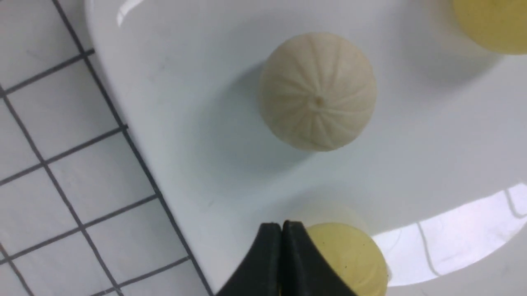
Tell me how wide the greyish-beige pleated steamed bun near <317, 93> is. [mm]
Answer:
roughly 50 mm
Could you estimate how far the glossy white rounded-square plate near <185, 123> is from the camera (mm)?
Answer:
Looks like 184 mm.
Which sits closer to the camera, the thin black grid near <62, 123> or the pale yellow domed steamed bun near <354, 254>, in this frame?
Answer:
The pale yellow domed steamed bun, it seems.
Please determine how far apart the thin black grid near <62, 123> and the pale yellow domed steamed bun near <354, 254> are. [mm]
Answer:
It's about 165 mm.
